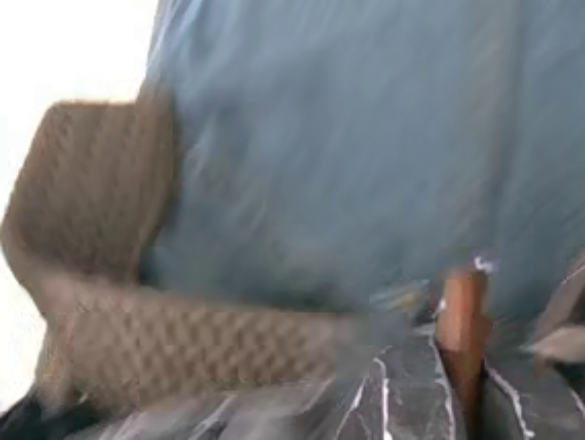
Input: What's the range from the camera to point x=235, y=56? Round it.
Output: approximately 25 centimeters
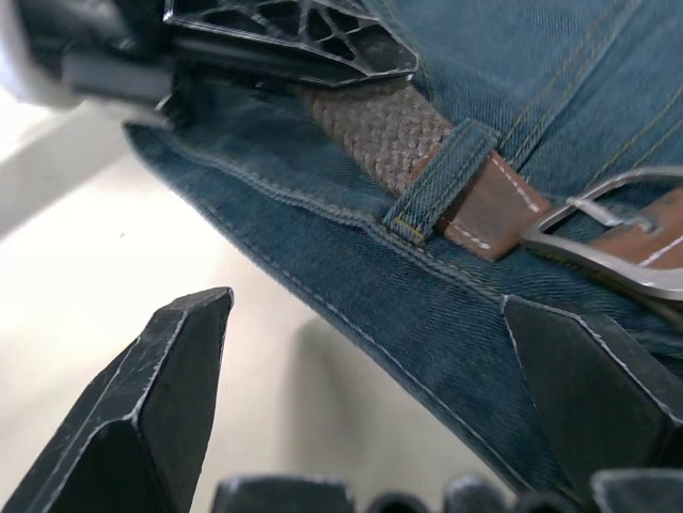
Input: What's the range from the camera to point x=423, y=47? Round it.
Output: approximately 15 centimeters
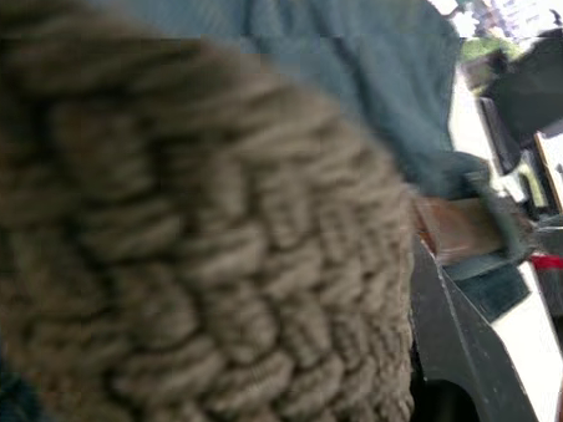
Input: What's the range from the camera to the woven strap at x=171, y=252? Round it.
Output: approximately 5 centimeters
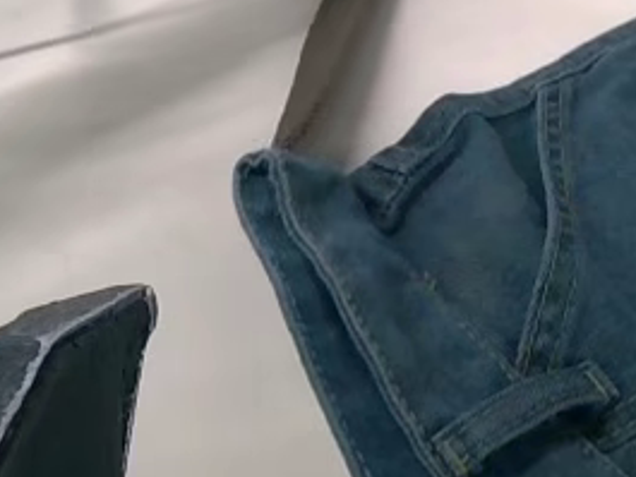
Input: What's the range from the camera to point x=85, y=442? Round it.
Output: approximately 8 centimeters
